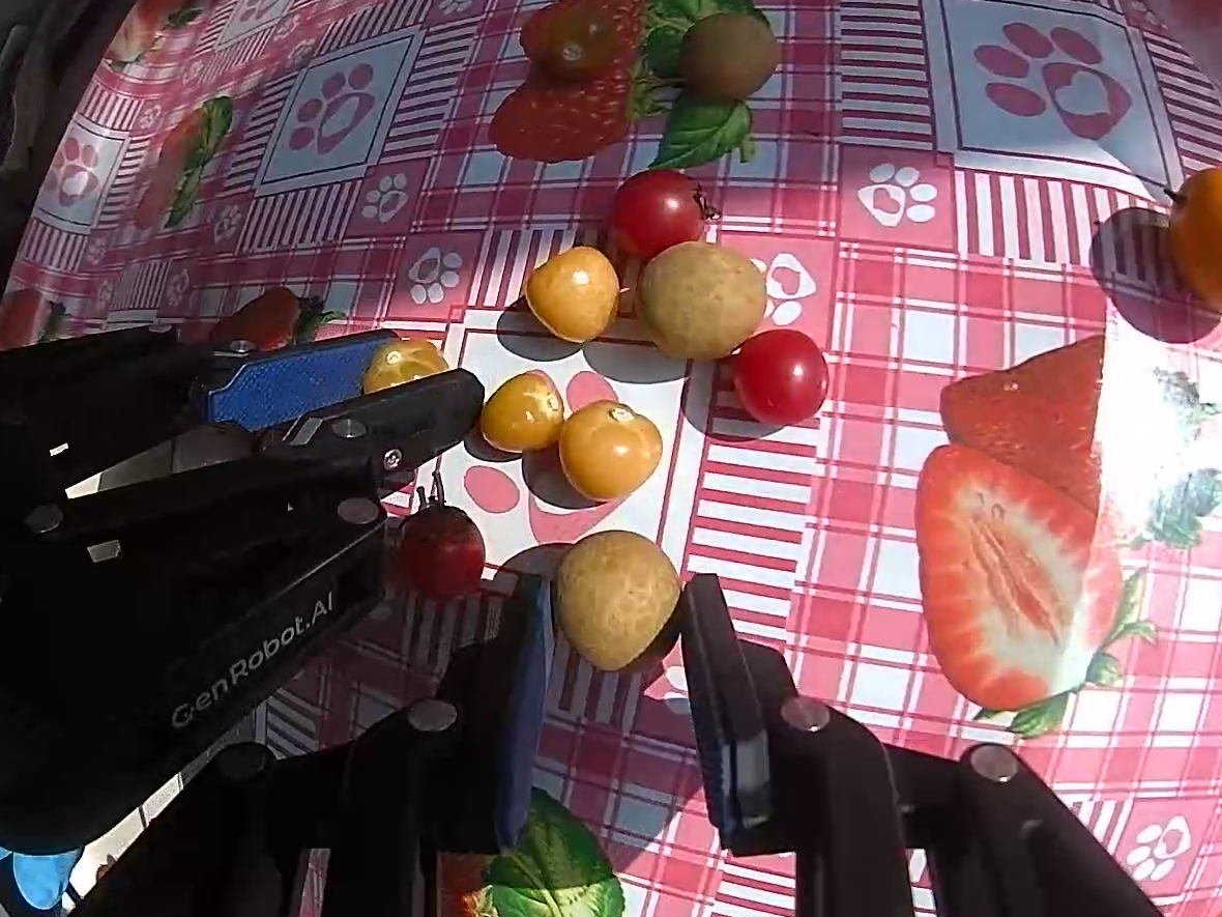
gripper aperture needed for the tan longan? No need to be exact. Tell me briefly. It's about 2 cm across.
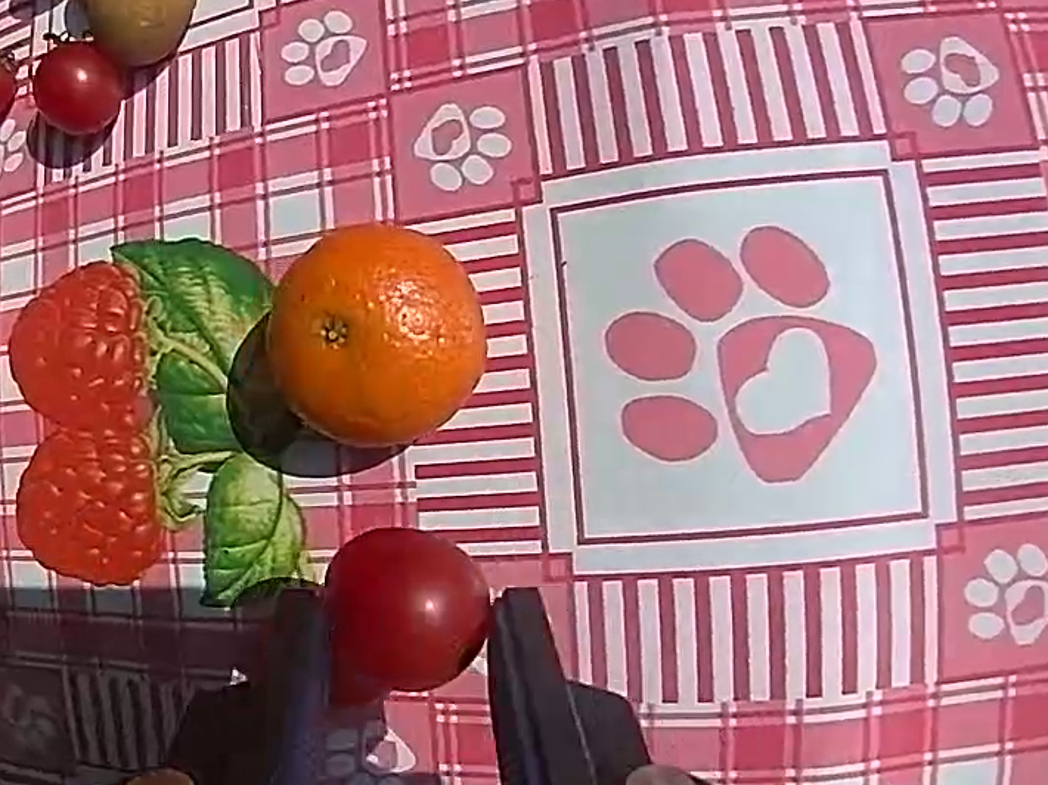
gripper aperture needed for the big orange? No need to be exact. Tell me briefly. It's about 4 cm across.
